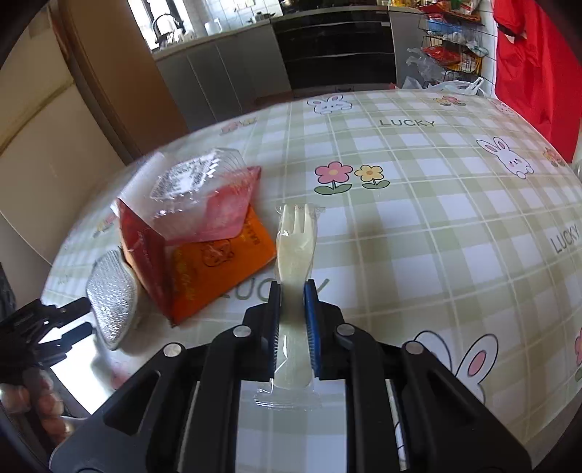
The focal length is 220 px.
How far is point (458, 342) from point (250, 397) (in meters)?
0.146

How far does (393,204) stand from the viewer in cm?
19.0

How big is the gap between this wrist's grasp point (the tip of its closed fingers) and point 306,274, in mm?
15

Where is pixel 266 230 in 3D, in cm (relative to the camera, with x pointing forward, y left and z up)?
(20.8, 2.4, 0.3)

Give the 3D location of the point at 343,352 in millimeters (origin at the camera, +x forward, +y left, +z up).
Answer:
(70, -18, -42)

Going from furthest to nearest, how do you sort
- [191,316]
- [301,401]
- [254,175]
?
[254,175], [191,316], [301,401]

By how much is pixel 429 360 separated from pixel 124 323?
228mm

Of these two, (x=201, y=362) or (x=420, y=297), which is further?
(x=420, y=297)

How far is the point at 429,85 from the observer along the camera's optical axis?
0.950 metres

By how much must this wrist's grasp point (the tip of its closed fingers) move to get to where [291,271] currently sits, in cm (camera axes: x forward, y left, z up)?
(-0.3, 0.1, 1.5)

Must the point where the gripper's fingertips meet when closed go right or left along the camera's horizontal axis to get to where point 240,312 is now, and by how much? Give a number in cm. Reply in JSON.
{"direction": "left", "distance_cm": 4.1}

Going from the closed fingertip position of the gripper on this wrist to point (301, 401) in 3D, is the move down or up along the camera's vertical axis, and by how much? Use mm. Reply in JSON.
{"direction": "down", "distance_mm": 71}

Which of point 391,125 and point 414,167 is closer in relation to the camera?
point 414,167

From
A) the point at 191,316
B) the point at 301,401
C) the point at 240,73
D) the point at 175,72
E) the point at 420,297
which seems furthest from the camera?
the point at 240,73

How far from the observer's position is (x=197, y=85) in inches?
39.94

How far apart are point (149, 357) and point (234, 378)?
0.165 metres

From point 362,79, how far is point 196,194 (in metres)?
1.867

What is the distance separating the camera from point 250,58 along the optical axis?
1.440m

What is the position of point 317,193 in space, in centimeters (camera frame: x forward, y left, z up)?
(22.2, -2.5, 4.0)

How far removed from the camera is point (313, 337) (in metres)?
0.076

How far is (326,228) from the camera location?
0.191 m

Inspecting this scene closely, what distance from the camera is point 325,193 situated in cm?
21.9

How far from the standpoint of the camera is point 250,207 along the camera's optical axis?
0.219m

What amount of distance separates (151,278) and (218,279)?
0.187ft

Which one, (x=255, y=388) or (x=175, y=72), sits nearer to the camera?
(x=255, y=388)

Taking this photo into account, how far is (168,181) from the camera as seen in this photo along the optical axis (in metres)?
0.228

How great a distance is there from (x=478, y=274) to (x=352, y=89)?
1921 millimetres
